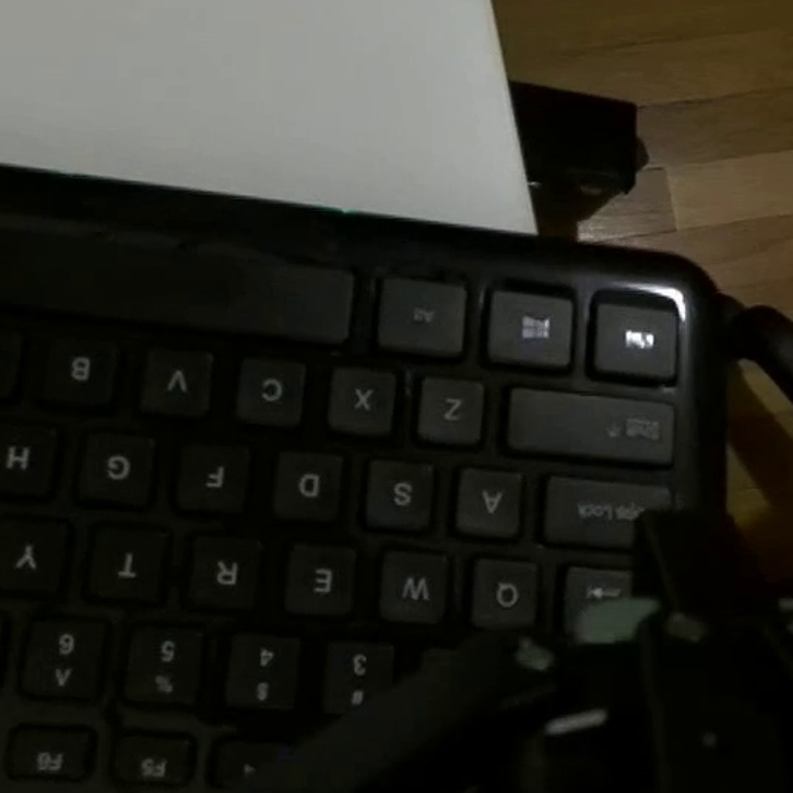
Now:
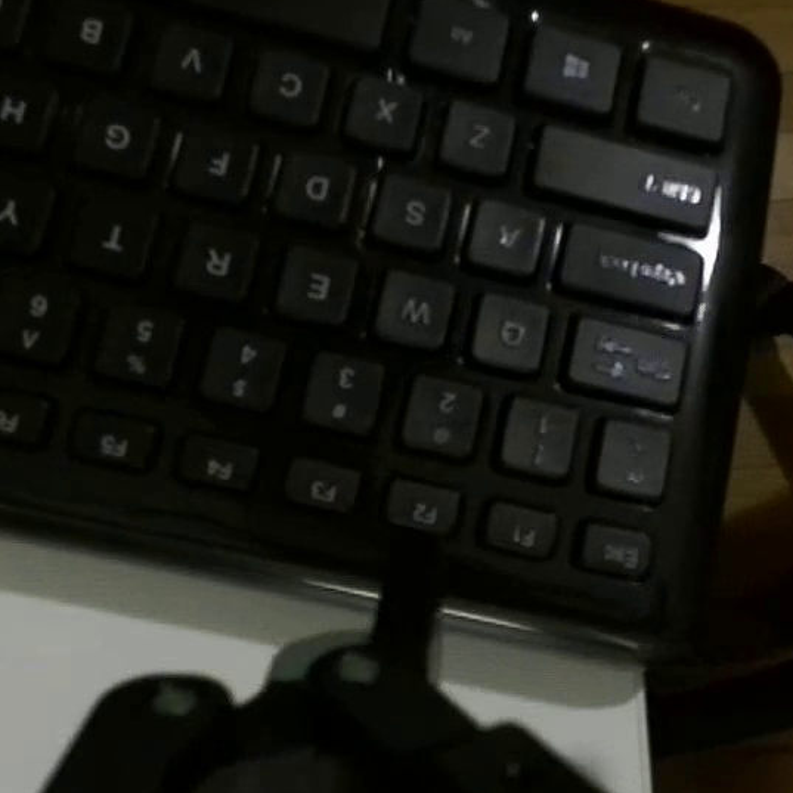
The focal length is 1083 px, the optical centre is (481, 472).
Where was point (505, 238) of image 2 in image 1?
[488, 503]
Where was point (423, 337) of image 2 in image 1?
[425, 612]
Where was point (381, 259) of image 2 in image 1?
[376, 543]
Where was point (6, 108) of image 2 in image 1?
[11, 457]
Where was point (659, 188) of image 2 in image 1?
[623, 430]
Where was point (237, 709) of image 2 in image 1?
on the gripper
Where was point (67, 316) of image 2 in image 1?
[94, 649]
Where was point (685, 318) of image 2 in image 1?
hidden
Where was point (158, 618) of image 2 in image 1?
out of view
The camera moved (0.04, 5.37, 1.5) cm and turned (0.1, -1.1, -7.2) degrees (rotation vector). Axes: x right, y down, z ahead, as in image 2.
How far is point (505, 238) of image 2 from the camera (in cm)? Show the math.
Same point in image 1: (488, 503)
Lens distortion: small
Corrected for the turn = (488, 503) rotated by (-0.1, 1.1, 7.2) degrees = (505, 507)
Shift in y = 507 − 238 = 269 px
Pixels from centre = 507 − 472 = 35 px
Depth = (focal length × move down − pixels from centre × move ahead) / shift = (1083 × 5.37 − 35 × 1.5) / 269 = (5815.71 − 52.5) / 269 = 5763.21 / 269 = 21.4 cm
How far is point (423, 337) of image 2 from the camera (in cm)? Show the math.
Same point in image 1: (425, 612)
Lens distortion: small
Corrected for the turn = (425, 612) rotated by (-0.1, 1.1, 7.2) degrees = (429, 607)
Shift in y = 607 − 337 = 270 px
Pixels from centre = 607 − 472 = 135 px
Depth = (focal length × move down − pixels from centre × move ahead) / shift = (1083 × 5.37 − 135 × 1.5) / 270 = (5815.71 − 202.5) / 270 = 5613.21 / 270 = 20.8 cm
